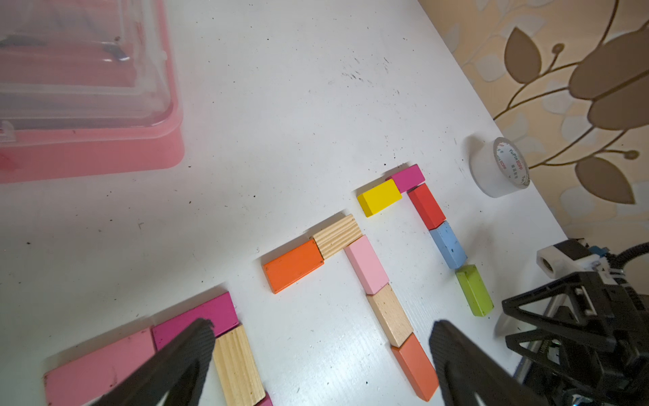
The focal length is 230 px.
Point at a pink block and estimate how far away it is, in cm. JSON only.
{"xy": [370, 272], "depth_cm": 26.5}
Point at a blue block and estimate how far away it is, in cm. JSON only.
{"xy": [442, 234], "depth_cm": 33.1}
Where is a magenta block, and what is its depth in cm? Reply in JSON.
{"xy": [215, 310], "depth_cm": 19.8}
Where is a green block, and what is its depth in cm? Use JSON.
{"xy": [470, 279], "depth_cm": 32.5}
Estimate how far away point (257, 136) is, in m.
0.28
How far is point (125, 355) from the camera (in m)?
0.17
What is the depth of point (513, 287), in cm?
37.1
